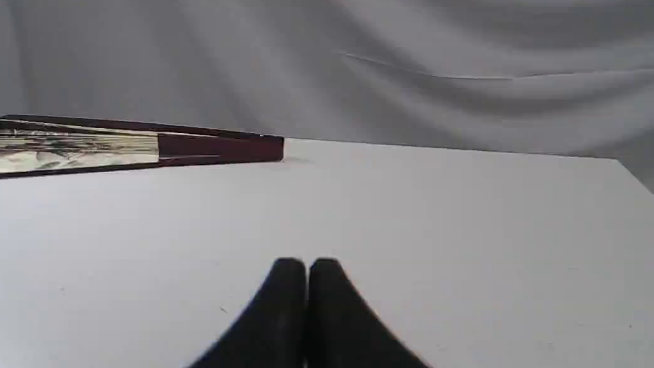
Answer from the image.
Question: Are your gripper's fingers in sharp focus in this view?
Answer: No, the gripper fingers at the bottom look dark and blurry.

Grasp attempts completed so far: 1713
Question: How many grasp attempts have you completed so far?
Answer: I have completed 1713 grasp attempts so far.

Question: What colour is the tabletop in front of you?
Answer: The tabletop is white.

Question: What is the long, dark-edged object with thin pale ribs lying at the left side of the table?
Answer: It looks like a folded hand fan.

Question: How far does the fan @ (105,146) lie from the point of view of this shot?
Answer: 0.615 m

